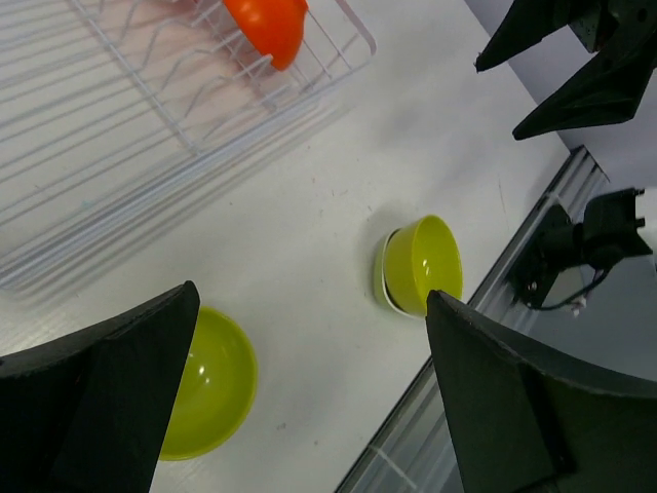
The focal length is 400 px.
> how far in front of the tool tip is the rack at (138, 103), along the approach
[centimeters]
27.7
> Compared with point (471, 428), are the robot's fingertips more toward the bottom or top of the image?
top
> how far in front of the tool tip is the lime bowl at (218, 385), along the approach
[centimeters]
4.6
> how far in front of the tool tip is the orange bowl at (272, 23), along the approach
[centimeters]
31.2
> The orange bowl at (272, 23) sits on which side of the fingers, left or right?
left
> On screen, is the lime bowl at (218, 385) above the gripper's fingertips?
no
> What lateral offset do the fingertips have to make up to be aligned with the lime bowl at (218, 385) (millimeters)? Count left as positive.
88
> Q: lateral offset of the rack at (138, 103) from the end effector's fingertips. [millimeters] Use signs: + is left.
184
